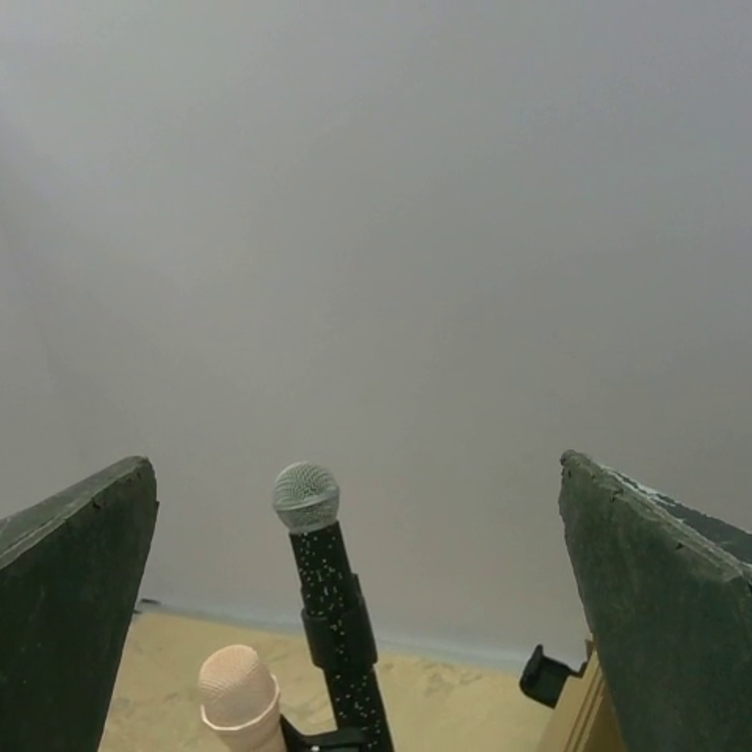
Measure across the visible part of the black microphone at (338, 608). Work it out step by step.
Actual size ≈ 4.6 cm
Opposite edges: (303, 617), (364, 602)
Apparent size = sqrt((364 - 303)^2 + (617 - 602)^2) = 63 px
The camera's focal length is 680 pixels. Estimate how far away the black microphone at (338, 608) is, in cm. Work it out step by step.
Distance from the camera = focal length * actual size / apparent size = 680 * 4.6 / 63 = 49.7 cm
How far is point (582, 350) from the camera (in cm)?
68.5
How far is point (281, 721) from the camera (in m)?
0.43
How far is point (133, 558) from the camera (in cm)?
13.0
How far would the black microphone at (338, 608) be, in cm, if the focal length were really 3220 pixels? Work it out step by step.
Distance from the camera = focal length * actual size / apparent size = 3220 * 4.6 / 63 = 235.1 cm
